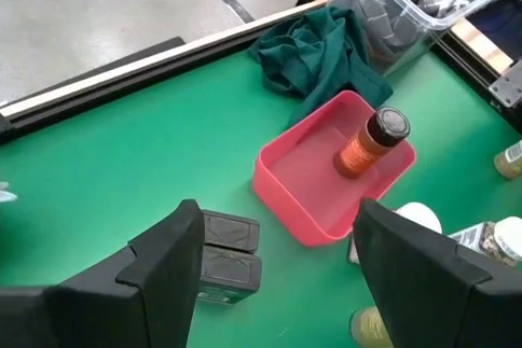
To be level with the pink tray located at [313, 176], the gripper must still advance 33.1 cm.
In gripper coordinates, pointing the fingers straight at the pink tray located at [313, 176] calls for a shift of 7.8 cm to the right and 12.6 cm down.
